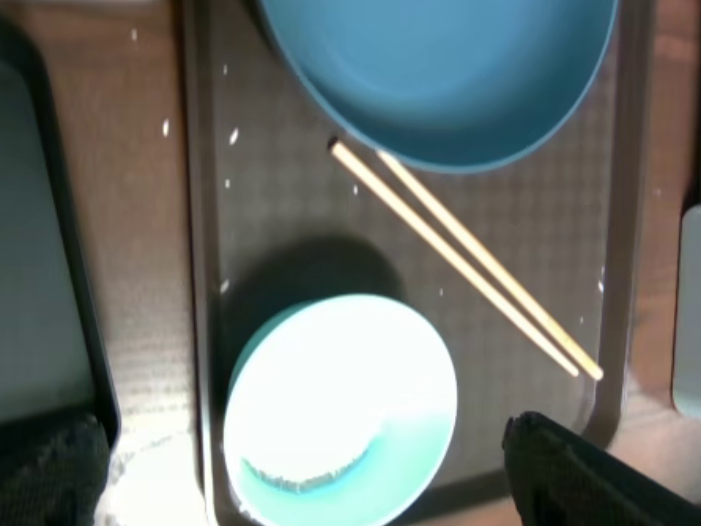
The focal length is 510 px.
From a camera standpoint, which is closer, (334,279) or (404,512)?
(334,279)

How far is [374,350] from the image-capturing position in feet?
0.95

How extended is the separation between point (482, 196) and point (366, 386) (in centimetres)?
13.6

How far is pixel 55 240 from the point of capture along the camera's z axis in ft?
0.72

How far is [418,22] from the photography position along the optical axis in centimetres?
28.4

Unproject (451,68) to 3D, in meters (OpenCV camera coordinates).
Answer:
(0.057, -0.111, 0.297)

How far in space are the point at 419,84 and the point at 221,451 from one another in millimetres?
228

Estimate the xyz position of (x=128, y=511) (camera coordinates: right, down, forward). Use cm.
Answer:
(-11.4, 12.8, 25.3)

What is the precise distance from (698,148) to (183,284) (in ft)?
1.29

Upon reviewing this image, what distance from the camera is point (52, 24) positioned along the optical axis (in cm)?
20.9

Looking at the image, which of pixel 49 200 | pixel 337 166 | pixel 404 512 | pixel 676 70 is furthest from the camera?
pixel 676 70

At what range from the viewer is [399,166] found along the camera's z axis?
0.29 m

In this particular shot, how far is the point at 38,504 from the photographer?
72mm

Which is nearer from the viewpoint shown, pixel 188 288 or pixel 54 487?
pixel 54 487

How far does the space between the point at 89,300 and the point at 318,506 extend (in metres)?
0.16

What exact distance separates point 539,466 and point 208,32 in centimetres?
22.9

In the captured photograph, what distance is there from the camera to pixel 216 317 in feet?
0.84

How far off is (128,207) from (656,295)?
1.262 feet

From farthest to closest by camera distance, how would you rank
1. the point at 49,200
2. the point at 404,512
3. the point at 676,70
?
the point at 676,70 → the point at 404,512 → the point at 49,200

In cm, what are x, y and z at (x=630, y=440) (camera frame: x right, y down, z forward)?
(21.9, 13.9, 42.2)

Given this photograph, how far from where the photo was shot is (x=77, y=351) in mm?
228

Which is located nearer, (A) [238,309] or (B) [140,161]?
(B) [140,161]

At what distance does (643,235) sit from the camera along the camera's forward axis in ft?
1.30
